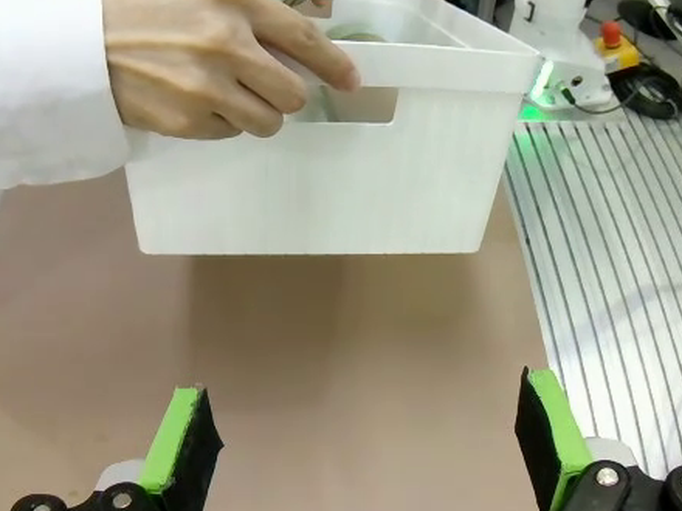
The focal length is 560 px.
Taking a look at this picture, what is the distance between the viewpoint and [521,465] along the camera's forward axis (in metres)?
0.452

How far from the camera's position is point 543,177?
0.828 meters

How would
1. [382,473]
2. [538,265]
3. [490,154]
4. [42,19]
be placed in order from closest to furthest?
[42,19], [490,154], [382,473], [538,265]

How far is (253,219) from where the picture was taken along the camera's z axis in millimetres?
370

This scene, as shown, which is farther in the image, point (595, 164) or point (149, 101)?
point (595, 164)

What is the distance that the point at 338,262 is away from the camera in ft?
1.867

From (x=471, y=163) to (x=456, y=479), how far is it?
26.4 cm

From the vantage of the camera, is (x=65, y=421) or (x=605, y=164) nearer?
(x=65, y=421)

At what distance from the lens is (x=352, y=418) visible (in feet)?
1.565

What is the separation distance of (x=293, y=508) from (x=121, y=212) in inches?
14.61

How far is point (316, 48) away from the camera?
10.08 inches

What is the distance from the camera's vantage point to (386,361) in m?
0.508

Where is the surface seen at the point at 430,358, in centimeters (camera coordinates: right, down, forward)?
(8.3, 9.5, 51.1)

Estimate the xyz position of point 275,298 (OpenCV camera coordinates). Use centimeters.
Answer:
(-6.4, 4.2, 54.3)

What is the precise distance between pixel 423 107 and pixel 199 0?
0.160 meters

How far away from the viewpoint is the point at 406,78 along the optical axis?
31.3cm

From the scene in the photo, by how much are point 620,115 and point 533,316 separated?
0.593 meters

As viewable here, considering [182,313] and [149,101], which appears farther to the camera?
[182,313]

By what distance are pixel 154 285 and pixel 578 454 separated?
50.6 cm

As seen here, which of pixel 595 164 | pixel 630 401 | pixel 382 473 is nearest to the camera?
pixel 382 473

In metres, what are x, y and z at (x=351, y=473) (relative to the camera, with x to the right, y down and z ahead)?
(0.010, 0.183, 0.449)

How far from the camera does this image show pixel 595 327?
0.685 meters

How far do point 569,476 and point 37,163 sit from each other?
0.855 feet
